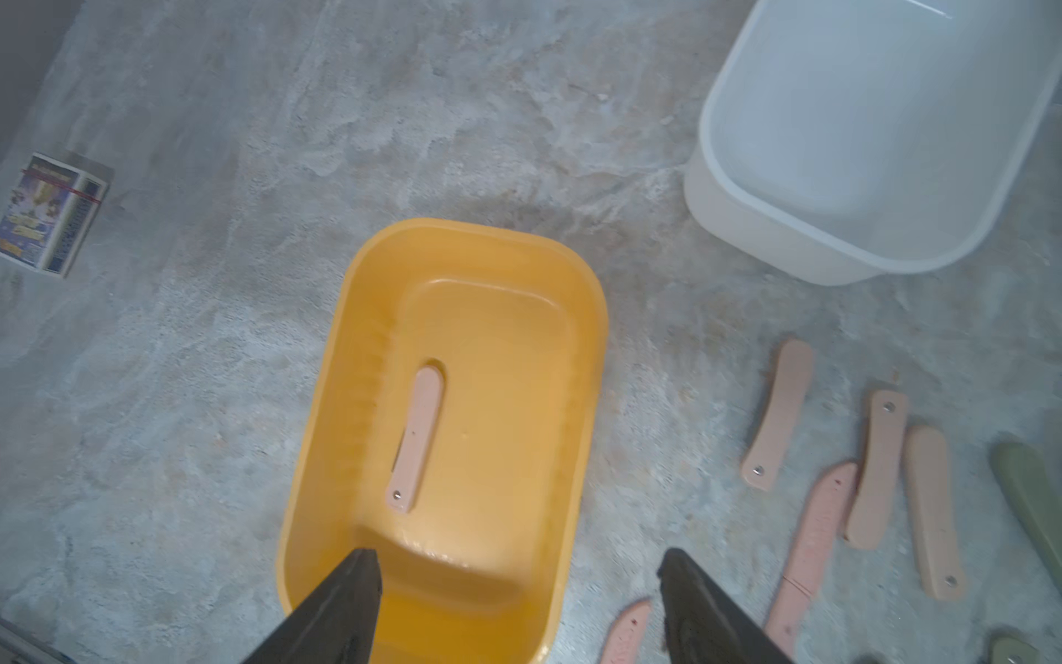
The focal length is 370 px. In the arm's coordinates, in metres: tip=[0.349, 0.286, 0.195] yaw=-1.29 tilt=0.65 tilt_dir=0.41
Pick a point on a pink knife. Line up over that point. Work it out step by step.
Pink knife: pixel (831, 494)
Going straight down, the gripper lands at: (542, 470)
Gap right in the picture ≈ 0.196 m
Gap up in the picture ≈ -0.010 m
Picture right, in the arm's axes = (cos(yaw), sin(yaw)) = (cos(-1.29), sin(-1.29)) = (0.277, -0.961)
Picture up, in the arm's axes = (-sin(yaw), cos(yaw)) = (0.961, 0.277)
Move = gap right · picture right + gap up · picture up = 0.196 · (0.277, -0.961) + (-0.010) · (0.961, 0.277) = (0.045, -0.191) m
Goal = tip + move = (0.349, 0.286) + (0.045, -0.191) = (0.394, 0.095) m
Length of the move = √(0.045² + (-0.191)²) = 0.196 m
Lined up to begin with (within 0.02 m)? 0.196 ≥ 0.02, so no
